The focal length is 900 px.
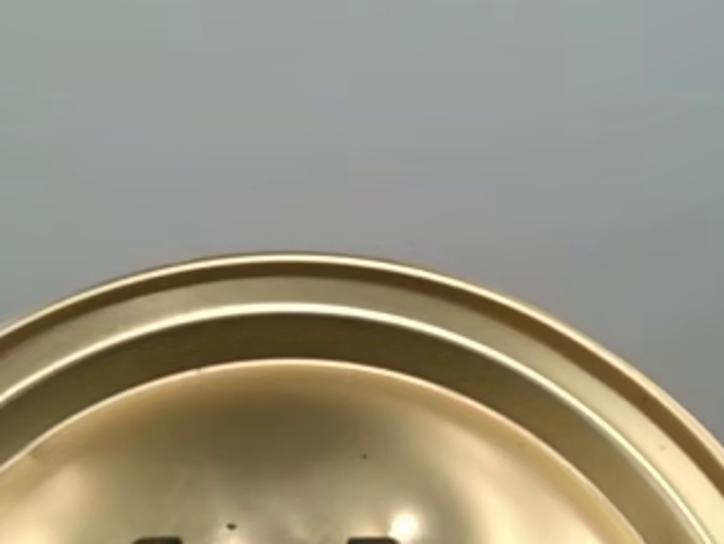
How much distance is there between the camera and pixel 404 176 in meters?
0.428

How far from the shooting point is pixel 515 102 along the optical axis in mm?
425

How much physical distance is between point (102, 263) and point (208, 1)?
12.9 centimetres

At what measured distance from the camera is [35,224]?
0.418m

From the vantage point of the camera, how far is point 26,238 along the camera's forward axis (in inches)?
16.51

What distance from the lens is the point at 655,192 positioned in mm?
442

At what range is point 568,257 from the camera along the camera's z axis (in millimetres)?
444

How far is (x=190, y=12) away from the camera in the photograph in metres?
0.402

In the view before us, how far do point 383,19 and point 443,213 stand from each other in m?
0.092

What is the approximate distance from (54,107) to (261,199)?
100 millimetres

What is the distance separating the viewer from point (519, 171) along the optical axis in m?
0.432

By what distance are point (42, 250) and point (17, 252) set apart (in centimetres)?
1.2

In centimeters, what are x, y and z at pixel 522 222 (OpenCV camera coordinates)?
(7.7, -2.3, 43.8)

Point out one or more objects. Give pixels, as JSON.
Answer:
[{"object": "lid", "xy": [303, 397]}]

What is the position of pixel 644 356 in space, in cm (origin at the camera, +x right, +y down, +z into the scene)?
(14.5, 4.4, 45.9)
